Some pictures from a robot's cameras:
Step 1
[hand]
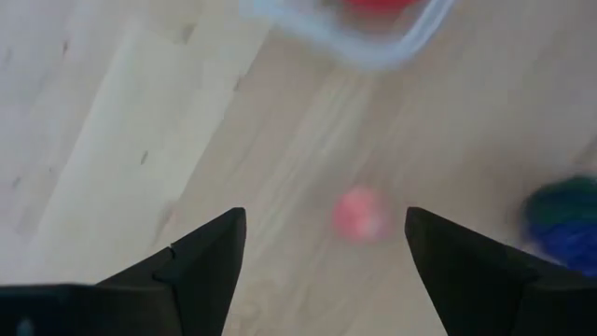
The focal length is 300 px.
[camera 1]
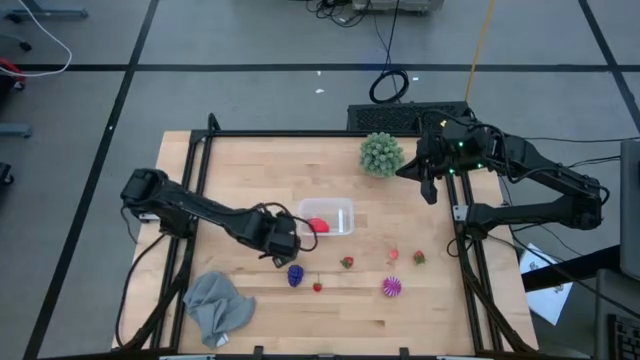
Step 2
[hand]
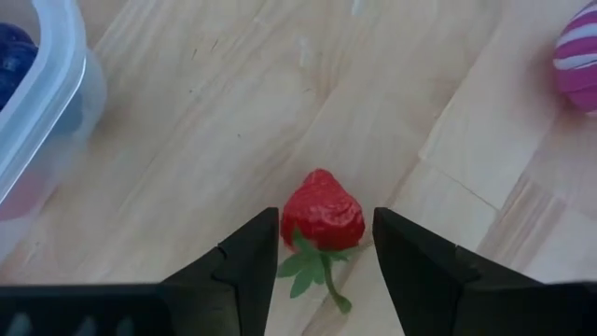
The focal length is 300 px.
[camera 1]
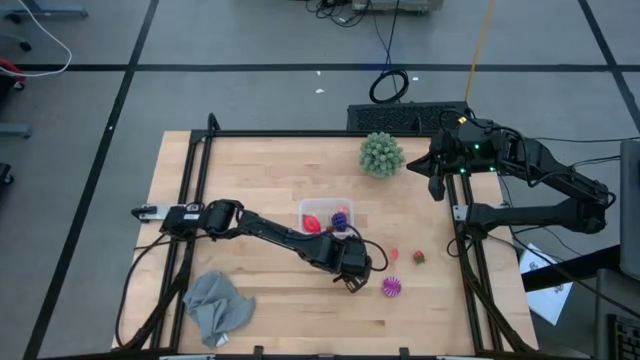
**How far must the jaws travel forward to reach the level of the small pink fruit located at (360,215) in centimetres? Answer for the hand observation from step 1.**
Around 6.6 cm.

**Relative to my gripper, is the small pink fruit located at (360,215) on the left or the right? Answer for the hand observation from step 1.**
Right.

